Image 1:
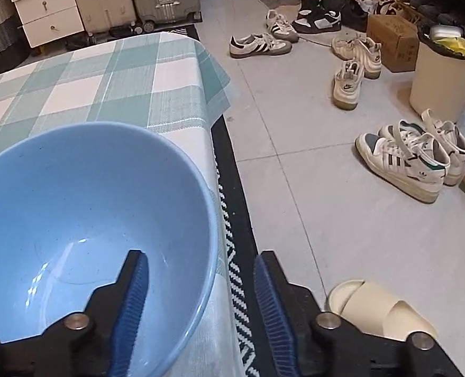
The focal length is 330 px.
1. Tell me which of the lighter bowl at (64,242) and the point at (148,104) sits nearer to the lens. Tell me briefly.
That's the lighter bowl at (64,242).
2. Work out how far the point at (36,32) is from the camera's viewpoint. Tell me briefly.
65.0 in from the camera.
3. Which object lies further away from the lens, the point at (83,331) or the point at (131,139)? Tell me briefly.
The point at (131,139) is more distant.
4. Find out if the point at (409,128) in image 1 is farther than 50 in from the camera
No.
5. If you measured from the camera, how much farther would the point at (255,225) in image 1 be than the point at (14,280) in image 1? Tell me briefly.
Just about 28.1 in.
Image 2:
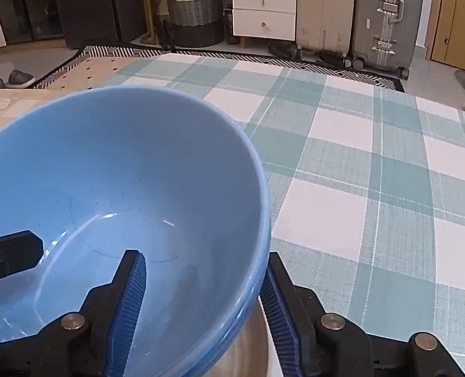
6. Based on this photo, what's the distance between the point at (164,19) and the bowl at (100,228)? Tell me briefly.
94.8 in or so.
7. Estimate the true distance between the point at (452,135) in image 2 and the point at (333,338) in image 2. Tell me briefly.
Estimated: 19.3 in.
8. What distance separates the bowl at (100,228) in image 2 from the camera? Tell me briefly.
Its depth is about 7.9 in.
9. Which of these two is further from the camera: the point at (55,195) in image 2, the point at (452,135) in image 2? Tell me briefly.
The point at (452,135) in image 2 sits farther back.
